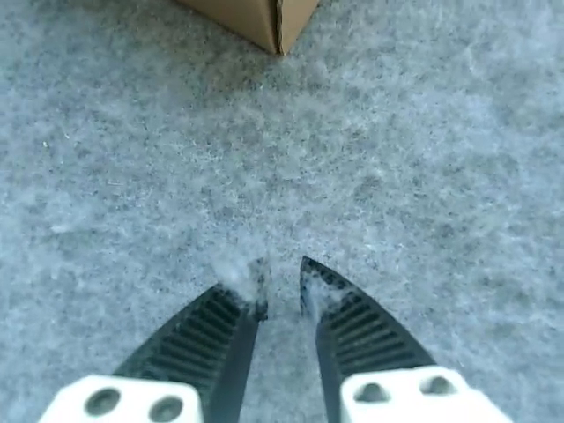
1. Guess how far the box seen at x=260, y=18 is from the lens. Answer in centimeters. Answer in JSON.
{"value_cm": 11.3}
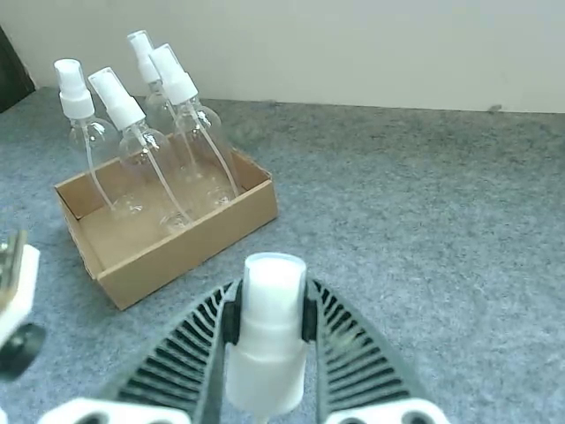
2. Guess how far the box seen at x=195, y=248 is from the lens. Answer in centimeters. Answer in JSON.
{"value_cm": 31.3}
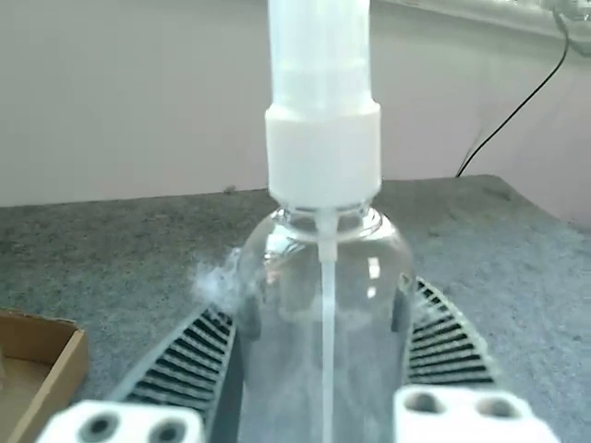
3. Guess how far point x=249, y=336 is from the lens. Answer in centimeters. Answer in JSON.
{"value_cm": 10.2}
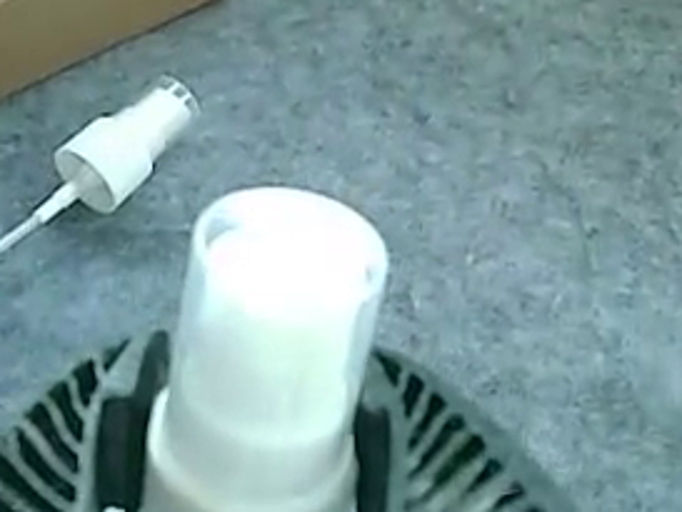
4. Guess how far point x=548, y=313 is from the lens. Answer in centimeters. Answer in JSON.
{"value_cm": 30.8}
